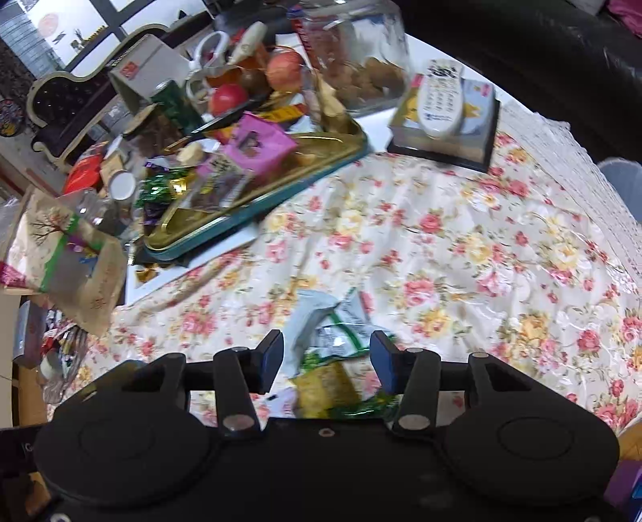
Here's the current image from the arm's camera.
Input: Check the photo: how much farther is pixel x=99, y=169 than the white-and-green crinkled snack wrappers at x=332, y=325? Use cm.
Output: The gap is 25.6 cm.
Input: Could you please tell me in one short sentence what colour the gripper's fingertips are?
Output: The gripper's fingertips are black.
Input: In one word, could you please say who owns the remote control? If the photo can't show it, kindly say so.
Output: Unknown
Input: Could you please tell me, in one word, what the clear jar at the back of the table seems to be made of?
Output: Glass
